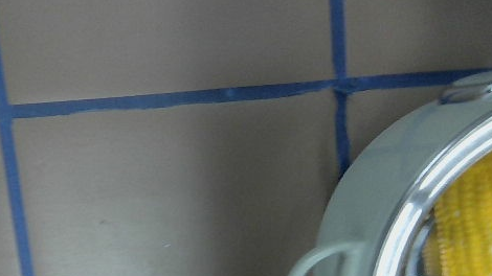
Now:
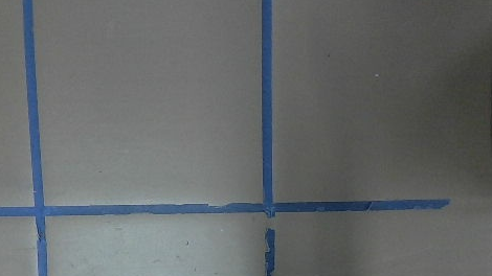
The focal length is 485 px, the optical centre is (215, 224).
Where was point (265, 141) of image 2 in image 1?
out of view
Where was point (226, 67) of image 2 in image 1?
out of view
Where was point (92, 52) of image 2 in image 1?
out of view
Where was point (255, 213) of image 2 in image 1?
out of view
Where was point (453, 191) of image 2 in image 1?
out of view
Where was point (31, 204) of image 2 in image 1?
out of view
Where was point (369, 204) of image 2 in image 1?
out of view
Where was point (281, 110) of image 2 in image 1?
out of view
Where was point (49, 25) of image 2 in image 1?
out of view
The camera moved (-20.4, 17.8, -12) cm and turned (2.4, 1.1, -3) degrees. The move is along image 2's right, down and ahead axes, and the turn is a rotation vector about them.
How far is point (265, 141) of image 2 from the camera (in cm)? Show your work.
Same point in image 1: out of view, so can't triangulate
Depth ≈ 49.1 cm
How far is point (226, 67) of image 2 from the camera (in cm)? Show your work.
Same point in image 1: out of view, so can't triangulate
Depth ≈ 48.4 cm
